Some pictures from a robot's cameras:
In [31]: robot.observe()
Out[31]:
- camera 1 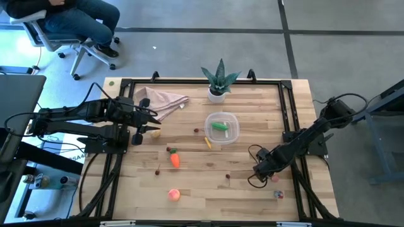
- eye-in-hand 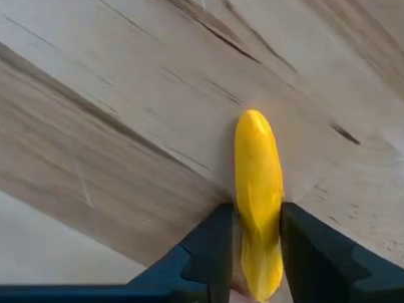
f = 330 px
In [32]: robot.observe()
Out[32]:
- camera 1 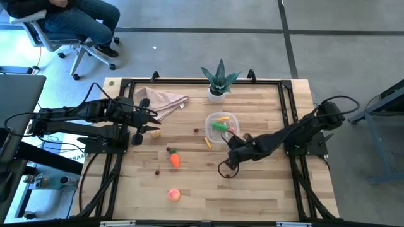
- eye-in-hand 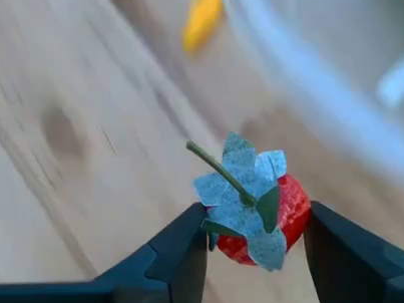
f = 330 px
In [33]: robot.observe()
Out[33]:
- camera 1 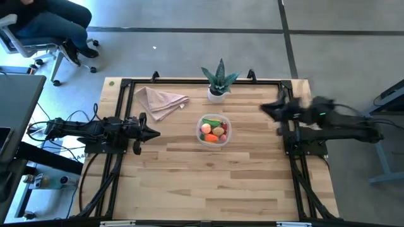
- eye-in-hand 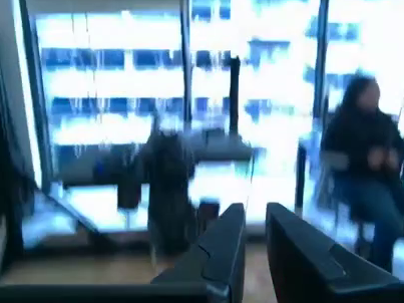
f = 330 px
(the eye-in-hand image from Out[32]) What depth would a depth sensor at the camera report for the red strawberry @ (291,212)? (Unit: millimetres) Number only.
91
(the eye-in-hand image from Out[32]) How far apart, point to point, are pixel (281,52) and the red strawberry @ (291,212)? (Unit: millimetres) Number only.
105
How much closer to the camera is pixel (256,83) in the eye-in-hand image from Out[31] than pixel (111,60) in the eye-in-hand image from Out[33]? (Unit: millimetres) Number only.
1485
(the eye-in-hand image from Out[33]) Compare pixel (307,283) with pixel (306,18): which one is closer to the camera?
pixel (307,283)
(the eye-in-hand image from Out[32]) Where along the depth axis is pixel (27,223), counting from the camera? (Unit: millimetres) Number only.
172
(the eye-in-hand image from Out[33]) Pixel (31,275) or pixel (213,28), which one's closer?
pixel (31,275)
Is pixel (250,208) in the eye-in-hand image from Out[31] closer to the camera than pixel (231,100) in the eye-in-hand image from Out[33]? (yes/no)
Yes.
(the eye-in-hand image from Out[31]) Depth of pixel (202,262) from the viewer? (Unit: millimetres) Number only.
66
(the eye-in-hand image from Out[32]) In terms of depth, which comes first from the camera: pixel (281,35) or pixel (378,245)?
pixel (378,245)
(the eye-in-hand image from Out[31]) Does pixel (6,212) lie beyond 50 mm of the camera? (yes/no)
Yes.
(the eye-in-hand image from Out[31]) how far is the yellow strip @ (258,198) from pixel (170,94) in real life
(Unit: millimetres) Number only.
40
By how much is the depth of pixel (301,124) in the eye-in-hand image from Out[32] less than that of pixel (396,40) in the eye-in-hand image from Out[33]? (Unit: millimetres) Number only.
1757
